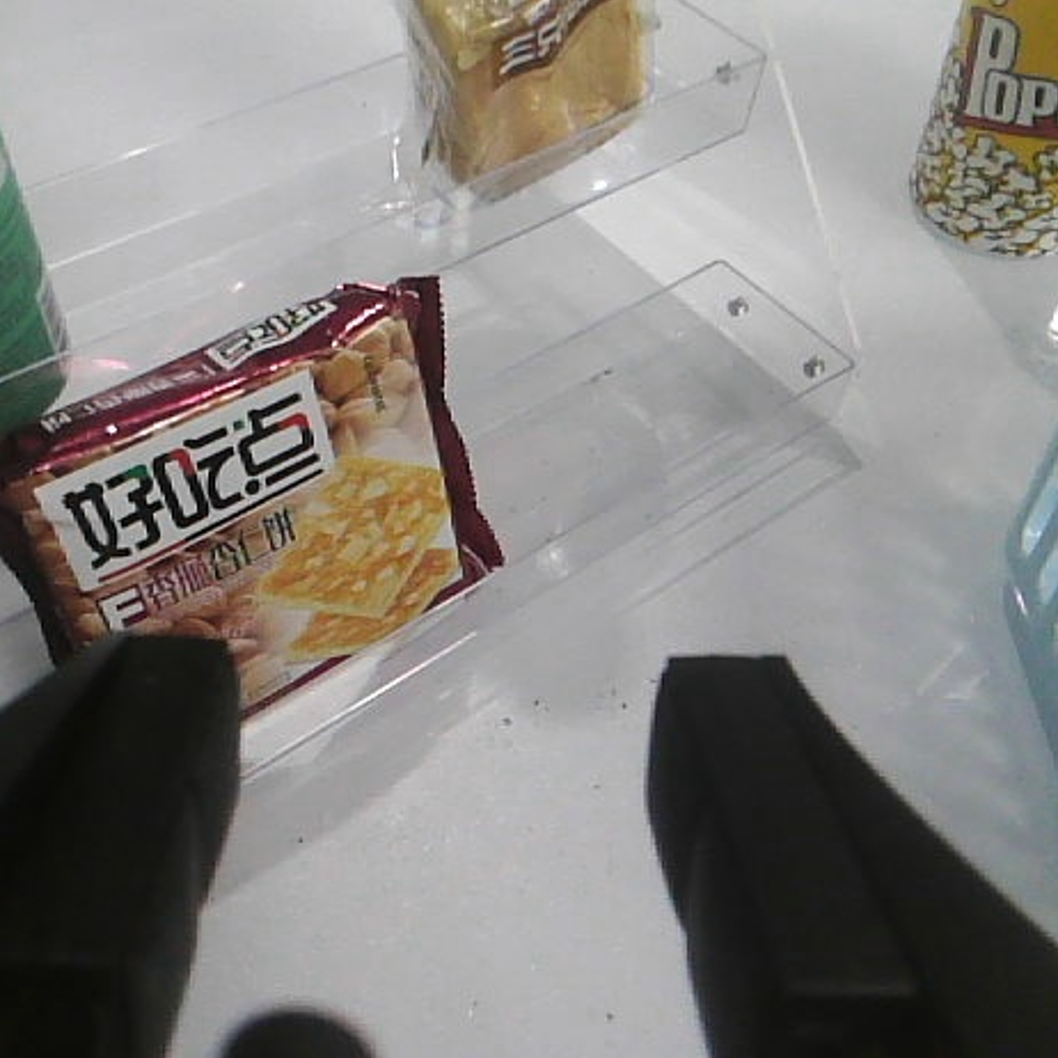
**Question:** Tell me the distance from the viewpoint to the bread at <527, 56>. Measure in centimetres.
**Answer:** 35.1 cm, roughly.

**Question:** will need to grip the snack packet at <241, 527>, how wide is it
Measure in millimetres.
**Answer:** Around 137 mm, I'd say.

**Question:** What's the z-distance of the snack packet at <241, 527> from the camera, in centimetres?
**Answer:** Maybe 32.4 cm.

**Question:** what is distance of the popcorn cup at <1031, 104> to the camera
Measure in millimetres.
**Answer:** It's 479 mm away.

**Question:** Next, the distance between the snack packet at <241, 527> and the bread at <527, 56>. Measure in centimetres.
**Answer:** I'd say 17.0 cm.

